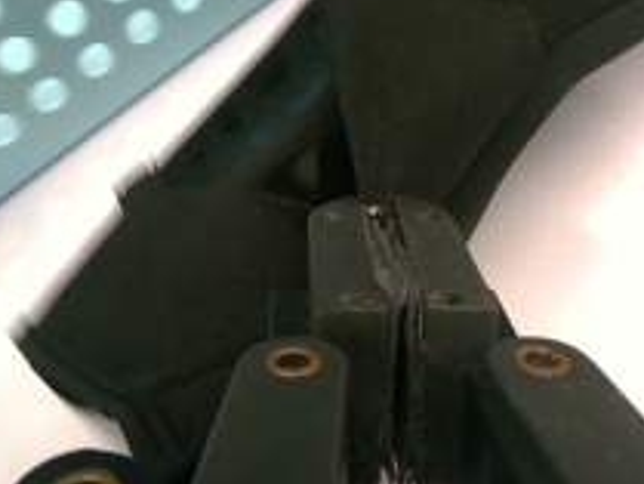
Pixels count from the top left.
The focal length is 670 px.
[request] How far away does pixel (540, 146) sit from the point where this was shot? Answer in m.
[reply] 0.161 meters
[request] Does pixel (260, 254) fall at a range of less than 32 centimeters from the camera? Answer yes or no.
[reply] yes
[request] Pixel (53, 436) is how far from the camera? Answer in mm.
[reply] 152 millimeters
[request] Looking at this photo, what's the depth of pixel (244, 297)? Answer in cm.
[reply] 12.4 centimeters
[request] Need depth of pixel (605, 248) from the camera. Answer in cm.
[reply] 14.8 centimeters
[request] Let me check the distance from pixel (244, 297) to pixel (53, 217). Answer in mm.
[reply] 81 millimeters
